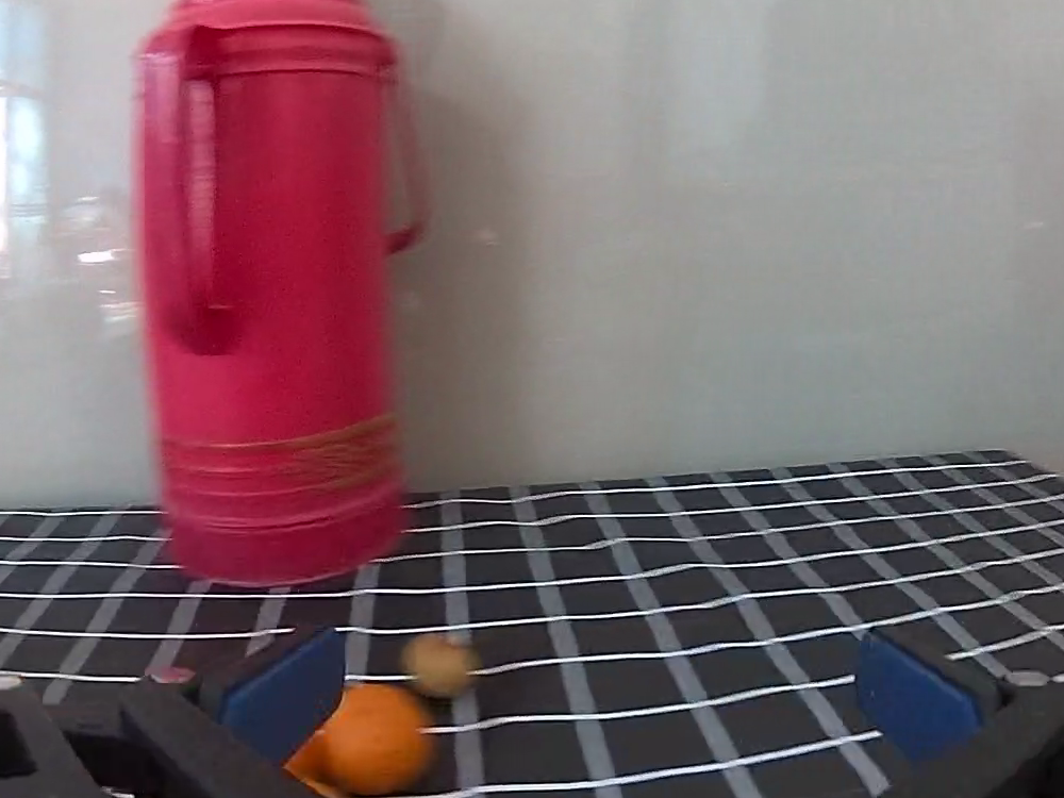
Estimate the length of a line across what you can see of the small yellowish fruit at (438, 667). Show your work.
Real size: about 3.0 cm
Endpoints: (402, 667), (477, 667)
Apparent size = 477 - 402 = 75 px
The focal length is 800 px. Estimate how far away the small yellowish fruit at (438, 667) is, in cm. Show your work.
Distance = focal length * real size / apparent size = 800 * 3.0 / 75 = 32.0 cm
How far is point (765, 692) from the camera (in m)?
0.32
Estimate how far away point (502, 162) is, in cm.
50.3
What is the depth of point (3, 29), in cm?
39.2
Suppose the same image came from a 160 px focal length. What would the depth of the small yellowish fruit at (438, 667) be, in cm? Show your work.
Distance = focal length * real size / apparent size = 160 * 3.0 / 75 = 6.4 cm
